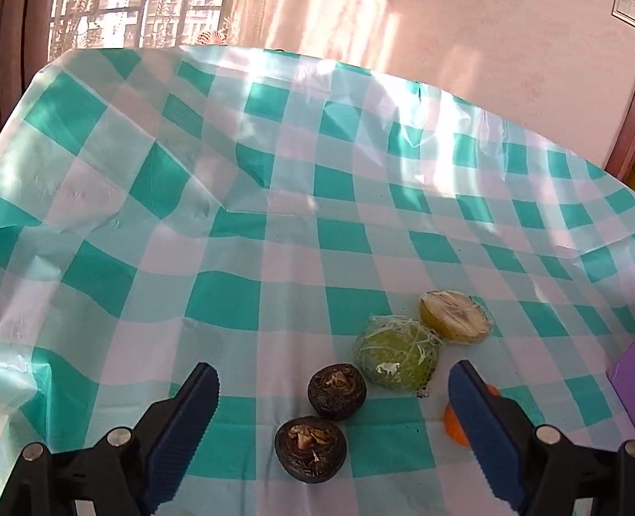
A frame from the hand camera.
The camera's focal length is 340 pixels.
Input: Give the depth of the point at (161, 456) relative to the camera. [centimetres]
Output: 6.8
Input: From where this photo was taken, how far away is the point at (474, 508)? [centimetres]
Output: 15.3
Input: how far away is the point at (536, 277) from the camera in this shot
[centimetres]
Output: 39.0
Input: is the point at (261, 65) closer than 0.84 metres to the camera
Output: yes
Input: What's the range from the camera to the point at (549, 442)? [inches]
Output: 2.3
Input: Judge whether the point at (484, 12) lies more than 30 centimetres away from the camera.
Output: yes
